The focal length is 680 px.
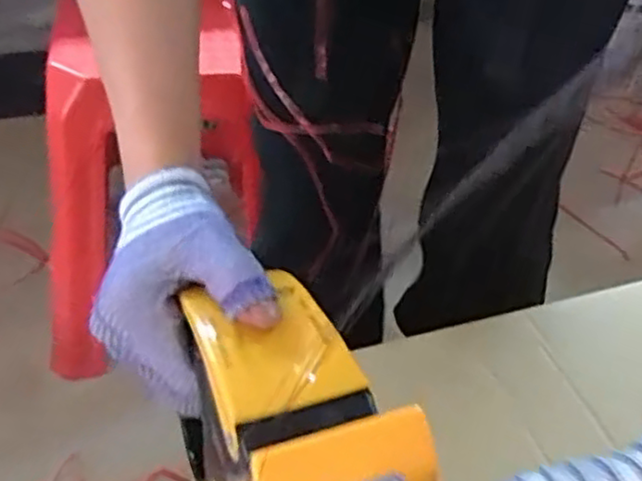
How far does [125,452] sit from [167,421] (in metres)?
0.06

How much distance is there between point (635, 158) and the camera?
1535mm

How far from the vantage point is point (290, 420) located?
0.26 m

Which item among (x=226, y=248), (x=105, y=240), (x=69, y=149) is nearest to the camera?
(x=226, y=248)

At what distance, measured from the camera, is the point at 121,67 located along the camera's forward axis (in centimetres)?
36.6

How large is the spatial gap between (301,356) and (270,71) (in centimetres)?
30.2

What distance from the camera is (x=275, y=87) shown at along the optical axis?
1.718ft

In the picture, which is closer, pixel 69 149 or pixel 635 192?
pixel 69 149

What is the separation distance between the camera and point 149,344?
12.09 inches

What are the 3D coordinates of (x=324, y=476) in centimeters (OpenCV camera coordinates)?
(0.1, 7.5, 23.0)

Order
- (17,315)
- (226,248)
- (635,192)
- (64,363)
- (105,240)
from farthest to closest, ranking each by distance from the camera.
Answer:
(635,192) > (17,315) > (64,363) > (105,240) > (226,248)

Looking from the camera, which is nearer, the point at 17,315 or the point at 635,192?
the point at 17,315

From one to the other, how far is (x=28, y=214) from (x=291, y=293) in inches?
44.27

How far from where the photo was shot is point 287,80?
1.695 feet

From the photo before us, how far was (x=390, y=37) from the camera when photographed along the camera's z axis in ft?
1.77

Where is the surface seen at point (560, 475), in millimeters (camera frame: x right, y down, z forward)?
(73, 71, 217)

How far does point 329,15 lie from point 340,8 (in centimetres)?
1.0

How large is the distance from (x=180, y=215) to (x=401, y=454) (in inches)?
6.09

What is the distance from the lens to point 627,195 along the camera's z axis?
1.48 meters

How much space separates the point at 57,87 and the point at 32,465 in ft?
1.67

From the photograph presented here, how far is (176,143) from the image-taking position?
36.9 cm

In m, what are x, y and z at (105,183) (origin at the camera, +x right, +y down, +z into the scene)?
(-0.263, -0.071, 0.823)

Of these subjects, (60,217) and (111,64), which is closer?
(111,64)
